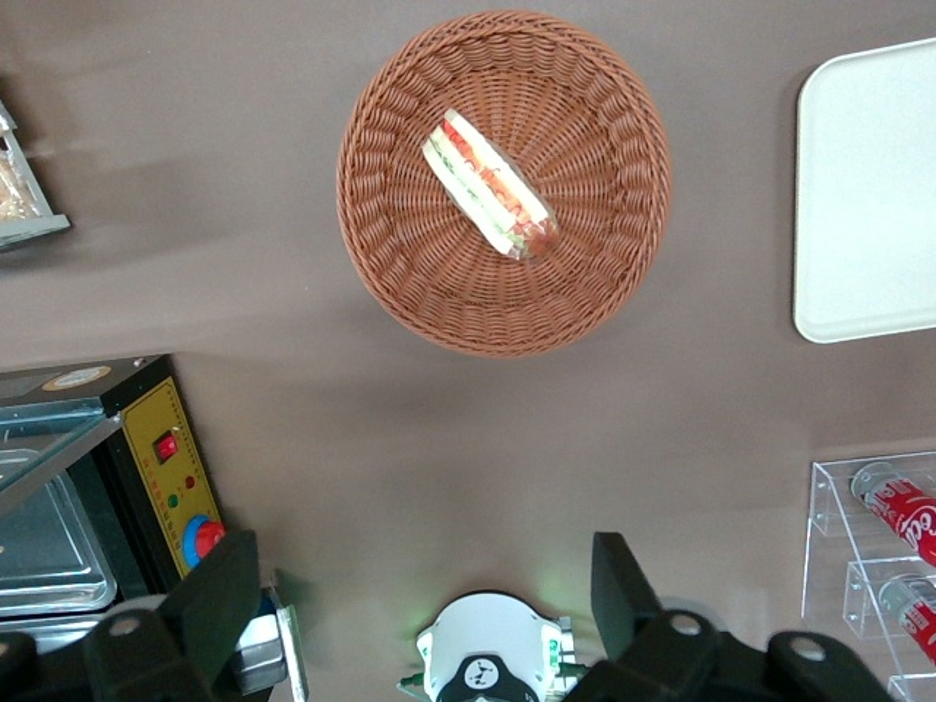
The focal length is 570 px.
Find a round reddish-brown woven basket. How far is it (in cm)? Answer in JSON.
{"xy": [397, 278], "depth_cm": 54.9}
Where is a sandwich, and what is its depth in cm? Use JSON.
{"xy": [489, 185], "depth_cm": 45.2}
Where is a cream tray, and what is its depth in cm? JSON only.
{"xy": [872, 206], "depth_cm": 53.6}
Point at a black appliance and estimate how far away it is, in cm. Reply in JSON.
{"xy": [104, 483], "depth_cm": 52.1}
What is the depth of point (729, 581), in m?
0.699
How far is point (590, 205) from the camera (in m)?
0.535
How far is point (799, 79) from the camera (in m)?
0.501
